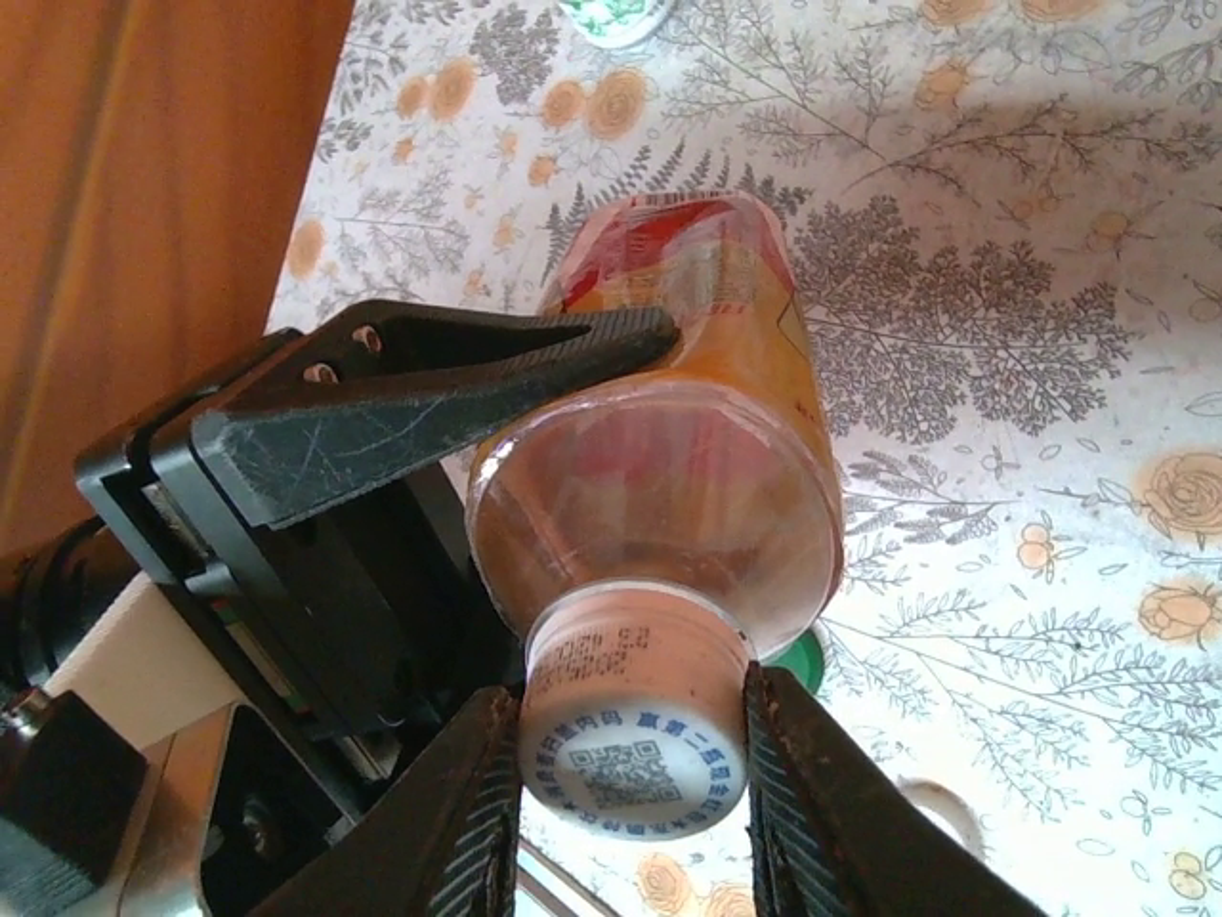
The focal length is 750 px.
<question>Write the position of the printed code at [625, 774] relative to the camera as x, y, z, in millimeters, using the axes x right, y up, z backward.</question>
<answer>[1, -38, -91]</answer>
